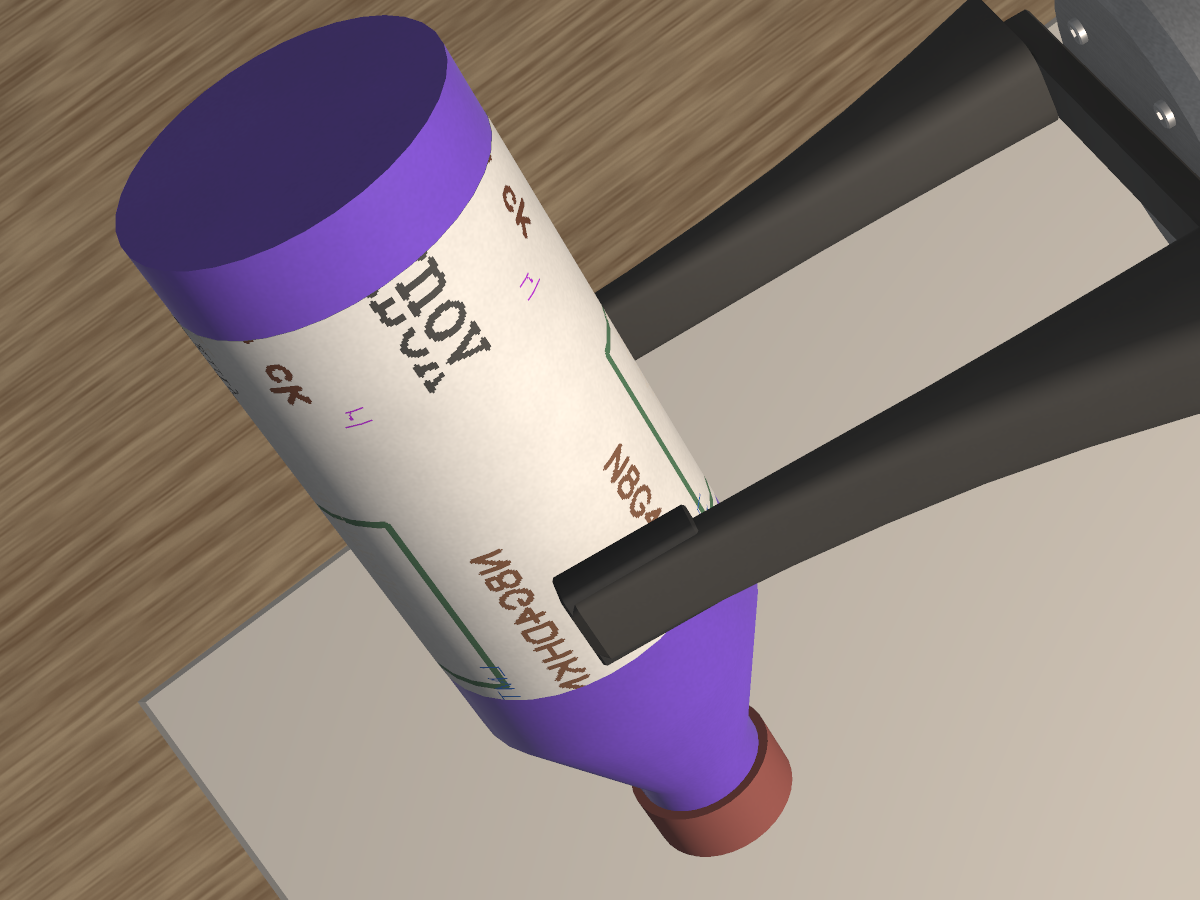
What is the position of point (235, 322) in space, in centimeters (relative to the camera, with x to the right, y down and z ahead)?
(-5.6, -1.9, 35.4)

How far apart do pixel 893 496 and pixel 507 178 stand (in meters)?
0.082

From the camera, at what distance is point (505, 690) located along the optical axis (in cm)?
41.0

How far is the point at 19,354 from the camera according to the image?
148.2 centimetres

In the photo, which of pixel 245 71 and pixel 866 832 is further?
pixel 866 832

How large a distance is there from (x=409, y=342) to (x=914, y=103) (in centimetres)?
13.0

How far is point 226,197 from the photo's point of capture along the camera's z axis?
14.12 inches

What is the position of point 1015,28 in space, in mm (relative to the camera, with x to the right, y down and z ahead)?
(79, -81, 443)

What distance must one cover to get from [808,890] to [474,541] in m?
0.310

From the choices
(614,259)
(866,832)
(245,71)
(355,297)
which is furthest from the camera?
(614,259)

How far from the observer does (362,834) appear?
666 millimetres

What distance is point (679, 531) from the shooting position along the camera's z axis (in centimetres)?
38.3

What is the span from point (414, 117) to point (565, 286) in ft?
0.142

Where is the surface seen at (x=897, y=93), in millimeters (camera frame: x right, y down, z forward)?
(57, -68, 442)

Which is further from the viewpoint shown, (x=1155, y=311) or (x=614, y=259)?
(x=614, y=259)

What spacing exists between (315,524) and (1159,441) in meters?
0.841

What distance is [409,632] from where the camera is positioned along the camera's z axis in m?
0.679

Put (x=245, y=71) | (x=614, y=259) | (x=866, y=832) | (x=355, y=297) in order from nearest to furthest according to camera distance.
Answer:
(x=355, y=297), (x=245, y=71), (x=866, y=832), (x=614, y=259)

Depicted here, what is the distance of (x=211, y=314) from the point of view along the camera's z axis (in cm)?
35.5

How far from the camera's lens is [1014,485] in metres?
0.686

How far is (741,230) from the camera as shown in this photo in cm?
43.7

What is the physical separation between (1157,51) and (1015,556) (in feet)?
1.050
